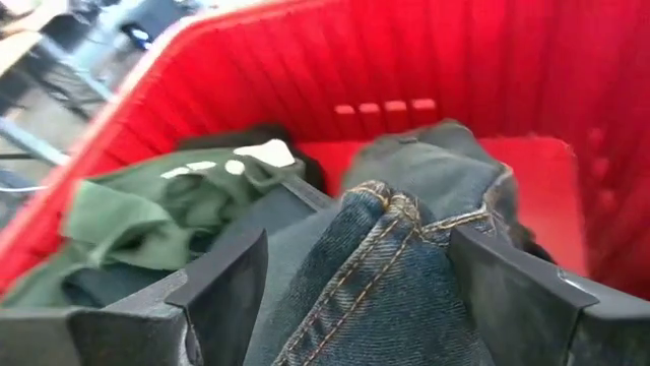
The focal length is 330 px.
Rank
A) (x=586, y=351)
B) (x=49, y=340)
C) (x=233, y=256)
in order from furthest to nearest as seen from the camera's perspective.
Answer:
(x=233, y=256) > (x=586, y=351) > (x=49, y=340)

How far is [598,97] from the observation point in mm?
230

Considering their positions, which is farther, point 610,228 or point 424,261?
point 610,228

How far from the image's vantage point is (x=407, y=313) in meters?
0.11

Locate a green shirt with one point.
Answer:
(132, 220)

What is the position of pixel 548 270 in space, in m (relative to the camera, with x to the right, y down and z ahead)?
(0.049, 0.019, 0.072)

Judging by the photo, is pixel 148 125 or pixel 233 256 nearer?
pixel 233 256

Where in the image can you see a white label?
(264,154)

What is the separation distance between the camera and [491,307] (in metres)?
0.08

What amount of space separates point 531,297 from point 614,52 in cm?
22.5

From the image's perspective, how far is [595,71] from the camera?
0.737 ft

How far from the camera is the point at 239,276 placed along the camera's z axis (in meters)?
0.08

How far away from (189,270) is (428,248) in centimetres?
7.1

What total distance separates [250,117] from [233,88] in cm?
3.7

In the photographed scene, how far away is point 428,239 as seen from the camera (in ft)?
0.35

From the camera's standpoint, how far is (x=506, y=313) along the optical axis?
7.7 centimetres

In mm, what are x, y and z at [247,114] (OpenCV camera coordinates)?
(-89, -79, 362)

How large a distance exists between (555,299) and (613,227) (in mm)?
204

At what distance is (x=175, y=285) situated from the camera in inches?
2.63
